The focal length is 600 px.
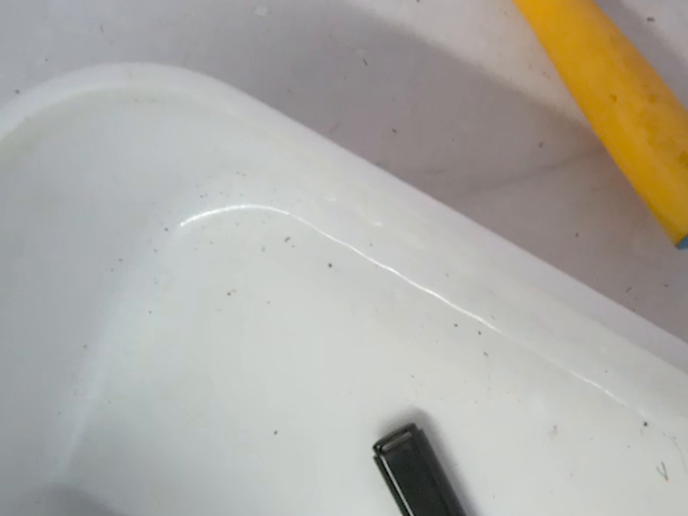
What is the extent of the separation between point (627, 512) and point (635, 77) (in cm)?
12.7

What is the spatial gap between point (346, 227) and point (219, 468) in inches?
3.32

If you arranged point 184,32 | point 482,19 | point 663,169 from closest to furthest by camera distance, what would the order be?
point 663,169
point 482,19
point 184,32

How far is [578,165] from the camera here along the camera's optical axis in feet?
0.621

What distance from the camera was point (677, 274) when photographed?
0.583 feet

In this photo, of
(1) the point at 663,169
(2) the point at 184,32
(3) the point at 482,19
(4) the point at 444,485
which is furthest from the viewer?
(2) the point at 184,32

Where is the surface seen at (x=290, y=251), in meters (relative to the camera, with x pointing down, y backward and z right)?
(-0.001, -0.207, -0.015)

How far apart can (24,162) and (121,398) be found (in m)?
0.072

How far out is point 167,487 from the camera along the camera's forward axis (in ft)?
0.688

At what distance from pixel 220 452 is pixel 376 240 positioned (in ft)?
0.270

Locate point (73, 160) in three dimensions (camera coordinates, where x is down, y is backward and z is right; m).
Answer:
(-0.022, -0.193, -0.068)

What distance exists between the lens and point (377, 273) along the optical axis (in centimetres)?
20.0

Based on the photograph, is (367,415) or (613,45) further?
(367,415)

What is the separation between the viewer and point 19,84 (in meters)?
0.236

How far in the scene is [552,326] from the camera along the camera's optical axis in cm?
18.3

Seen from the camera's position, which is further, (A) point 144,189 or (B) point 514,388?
(A) point 144,189

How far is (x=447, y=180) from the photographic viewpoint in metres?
0.199

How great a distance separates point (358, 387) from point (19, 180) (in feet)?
0.331

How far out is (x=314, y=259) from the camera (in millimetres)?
205

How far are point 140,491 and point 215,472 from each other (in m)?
0.025

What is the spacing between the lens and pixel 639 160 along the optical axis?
0.161 m

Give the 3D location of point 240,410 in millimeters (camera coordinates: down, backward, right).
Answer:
(47, -206, -32)

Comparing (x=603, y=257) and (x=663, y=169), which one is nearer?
(x=663, y=169)
